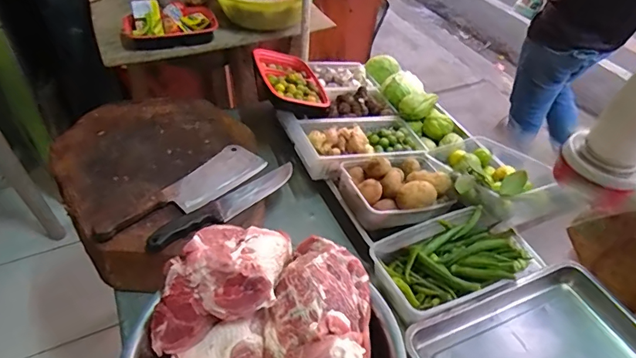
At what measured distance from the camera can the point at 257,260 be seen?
623 millimetres

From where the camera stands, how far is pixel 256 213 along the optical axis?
83.4 cm

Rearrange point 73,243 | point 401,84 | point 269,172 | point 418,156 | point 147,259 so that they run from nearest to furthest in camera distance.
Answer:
point 147,259
point 269,172
point 418,156
point 401,84
point 73,243

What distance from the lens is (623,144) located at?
0.435 m

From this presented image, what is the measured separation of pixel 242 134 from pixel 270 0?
1.218 feet

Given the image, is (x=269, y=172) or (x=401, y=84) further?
(x=401, y=84)

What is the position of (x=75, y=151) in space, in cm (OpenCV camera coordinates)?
(-47.8, -5.4, 88.4)

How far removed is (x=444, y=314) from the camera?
742 millimetres

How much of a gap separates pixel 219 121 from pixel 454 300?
23.61 inches

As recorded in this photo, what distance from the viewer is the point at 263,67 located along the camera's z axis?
102.6 cm

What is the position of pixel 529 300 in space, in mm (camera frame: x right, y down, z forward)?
(379, 218, 802)

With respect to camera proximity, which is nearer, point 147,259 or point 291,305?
point 291,305

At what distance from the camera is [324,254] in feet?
2.226

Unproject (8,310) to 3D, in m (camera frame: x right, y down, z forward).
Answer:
(-1.030, 0.438, 1.488)

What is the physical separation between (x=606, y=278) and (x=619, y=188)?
24.23 inches

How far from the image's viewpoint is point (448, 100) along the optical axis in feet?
8.231

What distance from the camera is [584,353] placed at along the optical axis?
2.486ft

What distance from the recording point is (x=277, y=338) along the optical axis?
641 millimetres

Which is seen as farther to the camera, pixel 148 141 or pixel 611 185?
pixel 148 141

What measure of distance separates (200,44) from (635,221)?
3.378 feet

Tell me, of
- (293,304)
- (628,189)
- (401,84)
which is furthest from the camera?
(401,84)

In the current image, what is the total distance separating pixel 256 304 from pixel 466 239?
1.392 feet

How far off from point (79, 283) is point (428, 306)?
1.305 metres
